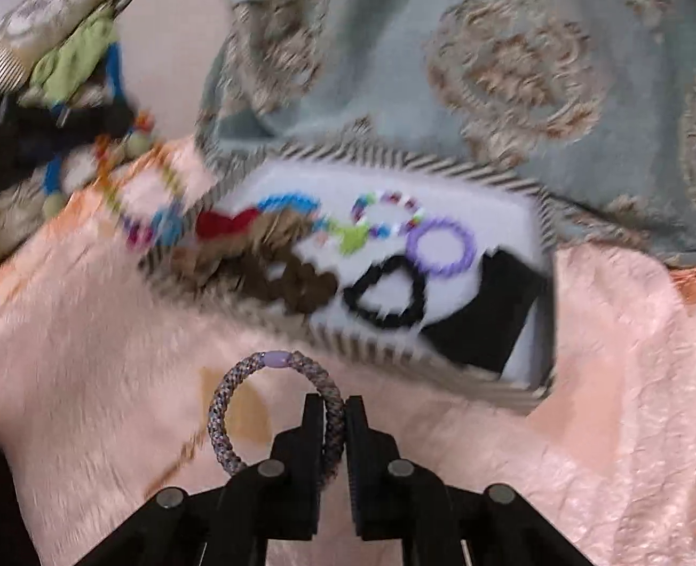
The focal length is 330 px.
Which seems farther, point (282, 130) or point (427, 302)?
point (282, 130)

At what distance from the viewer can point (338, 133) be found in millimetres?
398

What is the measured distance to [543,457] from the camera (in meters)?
0.145

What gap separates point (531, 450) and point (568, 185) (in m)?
0.279

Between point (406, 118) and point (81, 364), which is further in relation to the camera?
point (406, 118)

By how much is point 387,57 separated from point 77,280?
437mm

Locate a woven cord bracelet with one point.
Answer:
(275, 409)

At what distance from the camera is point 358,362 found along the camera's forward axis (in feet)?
0.654

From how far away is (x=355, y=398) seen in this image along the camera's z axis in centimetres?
11.0

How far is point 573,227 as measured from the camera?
0.266 metres

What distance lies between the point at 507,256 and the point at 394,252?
0.096 m

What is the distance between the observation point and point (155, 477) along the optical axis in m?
0.147

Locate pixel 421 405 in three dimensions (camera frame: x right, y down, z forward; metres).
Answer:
(0.044, 0.071, 0.181)

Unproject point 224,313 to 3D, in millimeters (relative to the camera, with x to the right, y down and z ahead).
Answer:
(-93, 22, 234)

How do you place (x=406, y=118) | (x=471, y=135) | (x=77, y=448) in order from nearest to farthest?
1. (x=77, y=448)
2. (x=471, y=135)
3. (x=406, y=118)

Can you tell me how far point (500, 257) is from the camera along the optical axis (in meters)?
0.216

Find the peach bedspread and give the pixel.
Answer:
[610, 409]

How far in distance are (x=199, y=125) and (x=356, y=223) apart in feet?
1.198

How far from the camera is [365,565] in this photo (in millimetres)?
115
